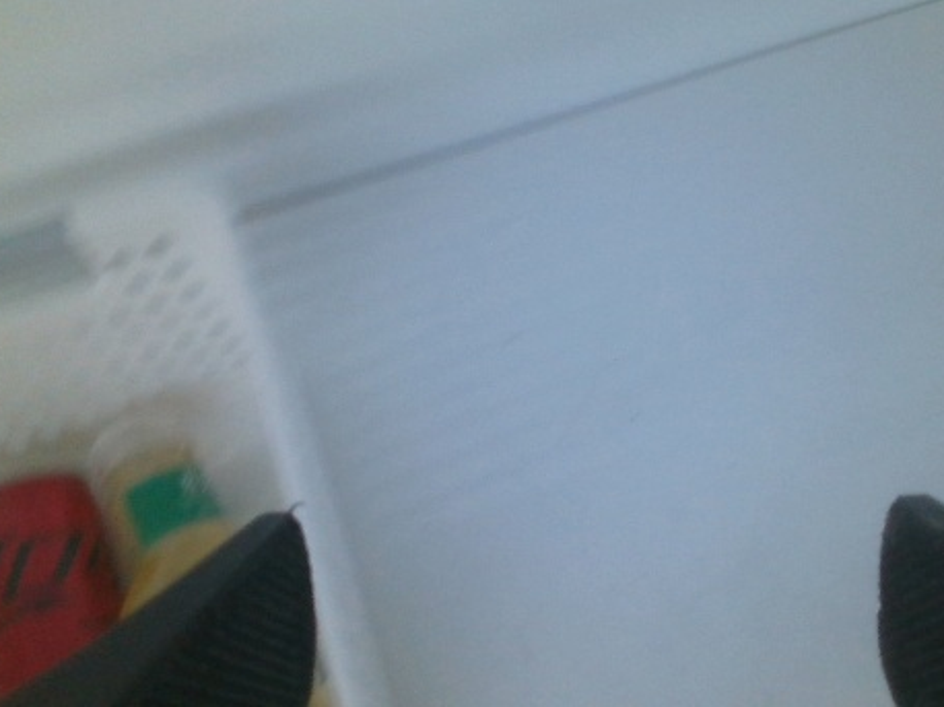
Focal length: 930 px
Quick one: lateral offset from the jaws to the can @ (29, 539)? No need to be exact.
223 millimetres to the left
What's the approach distance from the fingertips to the can @ (29, 539)? No need to be exact.
approx. 230 millimetres
